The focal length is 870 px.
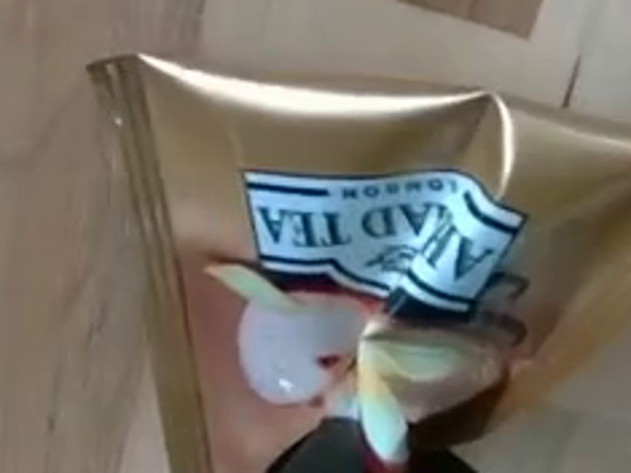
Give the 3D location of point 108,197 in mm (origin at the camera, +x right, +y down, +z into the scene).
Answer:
(-20, -4, 85)

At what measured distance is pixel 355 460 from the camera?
0.089 metres

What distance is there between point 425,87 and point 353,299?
0.023m

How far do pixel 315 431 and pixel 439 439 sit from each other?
0.045 ft

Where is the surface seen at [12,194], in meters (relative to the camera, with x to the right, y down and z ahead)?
(-0.029, -0.004, 0.085)

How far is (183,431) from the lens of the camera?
0.093 metres

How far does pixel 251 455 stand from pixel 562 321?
0.119 feet

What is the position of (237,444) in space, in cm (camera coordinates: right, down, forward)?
(-0.9, 2.3, 9.4)

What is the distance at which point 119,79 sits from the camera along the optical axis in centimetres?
8.1

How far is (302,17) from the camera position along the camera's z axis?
0.078 metres

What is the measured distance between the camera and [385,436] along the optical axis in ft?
0.292

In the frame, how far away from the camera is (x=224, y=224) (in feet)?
0.286

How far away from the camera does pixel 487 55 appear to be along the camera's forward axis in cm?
7.8

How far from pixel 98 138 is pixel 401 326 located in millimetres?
35

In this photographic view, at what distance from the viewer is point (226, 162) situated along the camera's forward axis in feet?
0.276

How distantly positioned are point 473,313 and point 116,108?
4.0cm

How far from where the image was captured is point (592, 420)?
0.293 feet

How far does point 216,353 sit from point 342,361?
0.013 m
